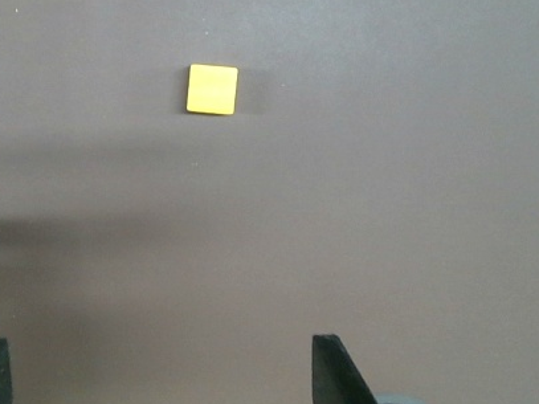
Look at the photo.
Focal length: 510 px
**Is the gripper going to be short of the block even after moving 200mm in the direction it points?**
yes

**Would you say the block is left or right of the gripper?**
right

